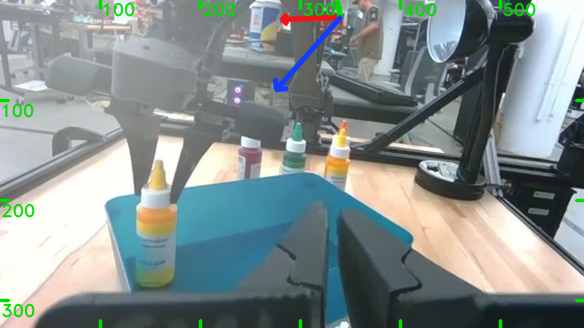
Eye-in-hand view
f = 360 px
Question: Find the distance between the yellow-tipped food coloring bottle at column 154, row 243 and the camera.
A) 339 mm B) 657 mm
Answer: A

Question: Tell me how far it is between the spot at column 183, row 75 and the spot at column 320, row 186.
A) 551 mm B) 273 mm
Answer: B

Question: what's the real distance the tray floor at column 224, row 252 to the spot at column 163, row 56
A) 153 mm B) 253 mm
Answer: B

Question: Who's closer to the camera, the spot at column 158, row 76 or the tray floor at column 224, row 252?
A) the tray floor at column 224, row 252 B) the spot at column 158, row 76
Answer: B

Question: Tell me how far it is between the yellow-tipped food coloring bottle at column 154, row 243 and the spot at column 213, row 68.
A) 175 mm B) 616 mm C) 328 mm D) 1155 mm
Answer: A

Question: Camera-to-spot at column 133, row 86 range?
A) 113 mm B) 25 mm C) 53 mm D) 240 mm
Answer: D

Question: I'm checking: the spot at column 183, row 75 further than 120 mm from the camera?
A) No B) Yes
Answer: B

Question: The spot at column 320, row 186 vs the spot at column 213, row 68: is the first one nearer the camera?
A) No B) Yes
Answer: A

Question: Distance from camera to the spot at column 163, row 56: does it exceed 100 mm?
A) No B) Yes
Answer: B

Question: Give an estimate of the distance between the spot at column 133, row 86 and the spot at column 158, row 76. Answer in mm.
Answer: 19 mm

